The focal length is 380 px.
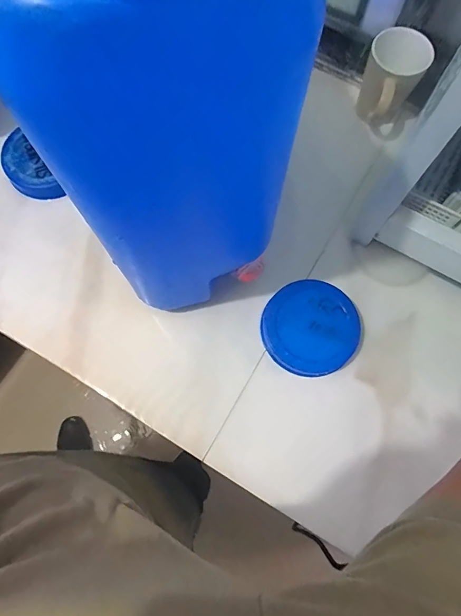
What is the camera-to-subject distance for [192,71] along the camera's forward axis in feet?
0.64

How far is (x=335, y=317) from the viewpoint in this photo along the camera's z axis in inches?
19.07

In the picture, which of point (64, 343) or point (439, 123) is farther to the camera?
point (64, 343)

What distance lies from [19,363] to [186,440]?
1.12 metres

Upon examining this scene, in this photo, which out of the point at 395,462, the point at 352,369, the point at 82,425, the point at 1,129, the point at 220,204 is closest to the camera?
the point at 220,204

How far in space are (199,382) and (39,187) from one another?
0.35 meters

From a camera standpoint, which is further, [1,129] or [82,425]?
[82,425]

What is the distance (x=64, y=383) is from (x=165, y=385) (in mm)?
985

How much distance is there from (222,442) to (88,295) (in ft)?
0.85

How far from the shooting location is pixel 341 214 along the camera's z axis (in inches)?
21.92

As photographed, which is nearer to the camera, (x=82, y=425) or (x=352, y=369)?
(x=352, y=369)

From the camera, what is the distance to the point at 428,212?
46.2cm

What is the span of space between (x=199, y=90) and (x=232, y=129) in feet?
0.14

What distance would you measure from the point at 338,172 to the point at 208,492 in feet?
2.32

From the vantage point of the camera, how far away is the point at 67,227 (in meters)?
0.54

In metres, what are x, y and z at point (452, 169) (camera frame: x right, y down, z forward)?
(0.281, -0.175, 0.486)

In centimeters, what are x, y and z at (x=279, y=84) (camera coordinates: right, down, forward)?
(2.8, -12.8, 22.0)

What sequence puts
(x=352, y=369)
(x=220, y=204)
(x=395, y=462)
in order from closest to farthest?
1. (x=220, y=204)
2. (x=395, y=462)
3. (x=352, y=369)

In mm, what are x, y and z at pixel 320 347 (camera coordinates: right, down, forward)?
(111, 48, 472)

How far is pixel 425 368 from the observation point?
0.49m

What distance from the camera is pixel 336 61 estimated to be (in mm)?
609

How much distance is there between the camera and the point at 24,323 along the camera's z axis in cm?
50.7

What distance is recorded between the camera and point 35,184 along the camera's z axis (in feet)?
1.76
